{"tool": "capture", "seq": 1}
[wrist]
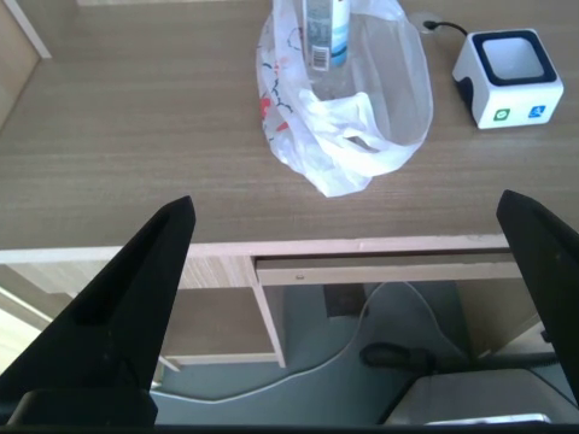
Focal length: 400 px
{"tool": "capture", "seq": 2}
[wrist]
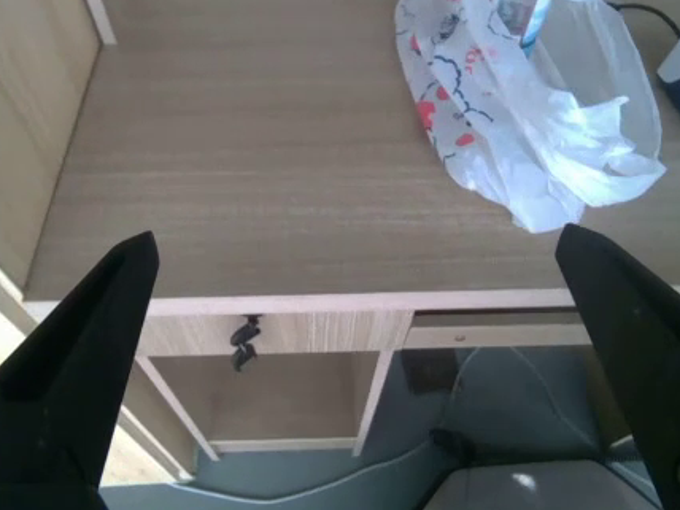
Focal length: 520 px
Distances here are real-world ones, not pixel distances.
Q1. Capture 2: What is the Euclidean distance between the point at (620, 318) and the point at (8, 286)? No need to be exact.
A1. Roughly 40 cm.

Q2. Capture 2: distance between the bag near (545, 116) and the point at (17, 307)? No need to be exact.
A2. approx 41 cm

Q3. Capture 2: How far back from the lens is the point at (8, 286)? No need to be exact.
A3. Looks like 37 cm.

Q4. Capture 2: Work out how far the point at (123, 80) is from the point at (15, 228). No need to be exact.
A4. Approximately 22 cm.

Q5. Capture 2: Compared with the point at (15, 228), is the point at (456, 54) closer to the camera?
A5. no

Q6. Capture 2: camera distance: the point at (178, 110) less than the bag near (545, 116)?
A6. no

